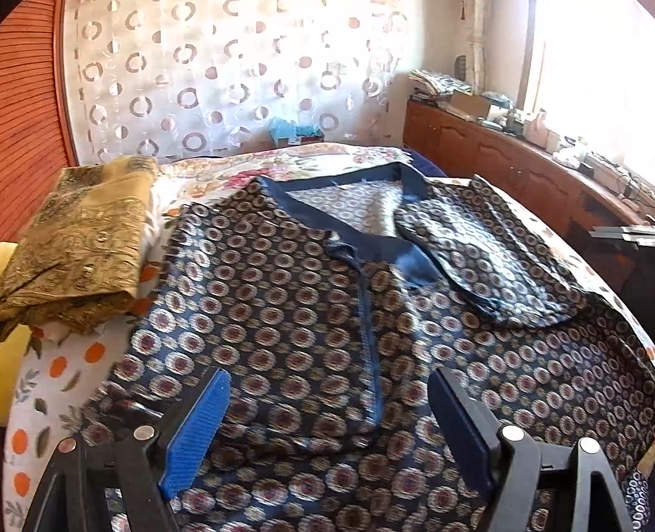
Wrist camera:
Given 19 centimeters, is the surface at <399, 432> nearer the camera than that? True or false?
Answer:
True
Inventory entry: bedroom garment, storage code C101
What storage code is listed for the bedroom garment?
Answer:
C101
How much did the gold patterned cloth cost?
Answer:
I can't tell its price from the photo.
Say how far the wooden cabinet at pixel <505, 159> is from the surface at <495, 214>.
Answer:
Around 139 centimeters
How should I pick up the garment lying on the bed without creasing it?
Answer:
Lift it gently by both shoulders so the fabric hangs smoothly.
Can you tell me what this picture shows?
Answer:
A dark patterned garment is spread out on a bed in front of two black grippers, with a folded gold cloth to the left and a wooden cabinet by a bright window.
